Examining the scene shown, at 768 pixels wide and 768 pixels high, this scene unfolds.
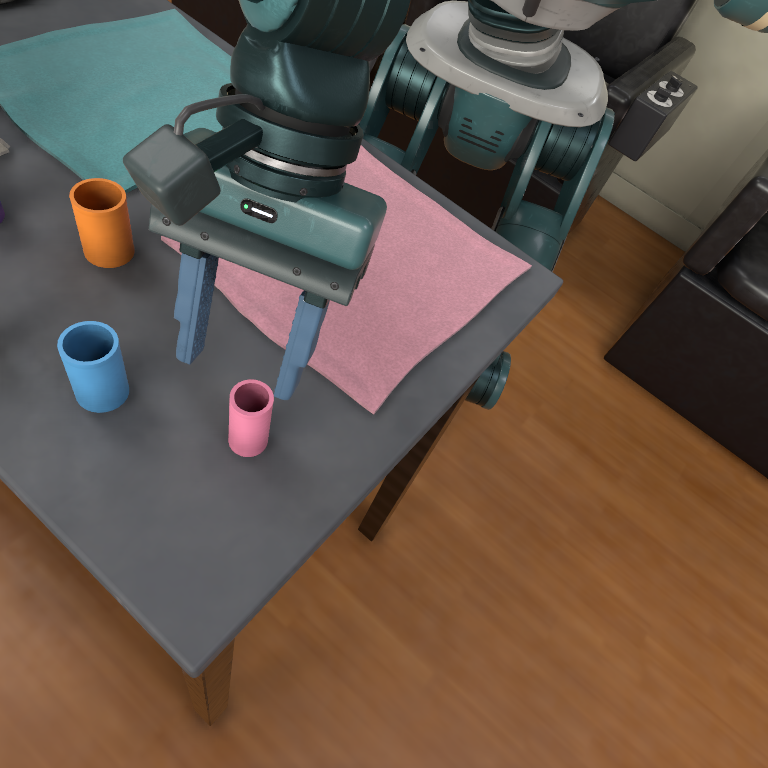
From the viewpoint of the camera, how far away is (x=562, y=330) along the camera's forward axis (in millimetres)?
1739

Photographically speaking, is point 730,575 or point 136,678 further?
point 730,575

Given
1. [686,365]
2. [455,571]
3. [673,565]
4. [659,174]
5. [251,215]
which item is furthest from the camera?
[659,174]

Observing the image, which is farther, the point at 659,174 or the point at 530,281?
the point at 659,174

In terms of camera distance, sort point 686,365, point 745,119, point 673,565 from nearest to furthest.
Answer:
point 673,565 < point 686,365 < point 745,119

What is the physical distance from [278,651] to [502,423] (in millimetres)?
752

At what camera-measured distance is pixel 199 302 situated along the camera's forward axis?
0.342 metres

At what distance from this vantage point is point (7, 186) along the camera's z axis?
54.7 centimetres

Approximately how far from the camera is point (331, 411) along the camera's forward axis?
1.614ft

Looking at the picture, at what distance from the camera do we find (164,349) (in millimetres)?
488

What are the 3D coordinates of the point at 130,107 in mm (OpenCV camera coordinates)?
(-274, -299, 641)

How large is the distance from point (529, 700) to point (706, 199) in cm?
167.0

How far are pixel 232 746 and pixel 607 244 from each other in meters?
1.805

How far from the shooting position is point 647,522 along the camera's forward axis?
4.714 feet

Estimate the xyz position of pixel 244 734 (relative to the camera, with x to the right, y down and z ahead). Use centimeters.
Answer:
(-23.8, 59.9, 101.4)

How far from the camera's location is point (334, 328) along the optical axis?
0.536 meters

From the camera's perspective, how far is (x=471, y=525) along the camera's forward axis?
1.327 m

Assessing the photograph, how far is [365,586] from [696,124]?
1.722m

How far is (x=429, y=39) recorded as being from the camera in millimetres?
829

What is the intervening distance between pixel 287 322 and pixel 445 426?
0.407 meters

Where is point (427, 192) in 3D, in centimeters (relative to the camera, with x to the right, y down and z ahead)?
(5.0, -22.1, 68.3)

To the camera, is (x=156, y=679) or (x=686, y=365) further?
(x=686, y=365)

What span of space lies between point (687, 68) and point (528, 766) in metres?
1.910
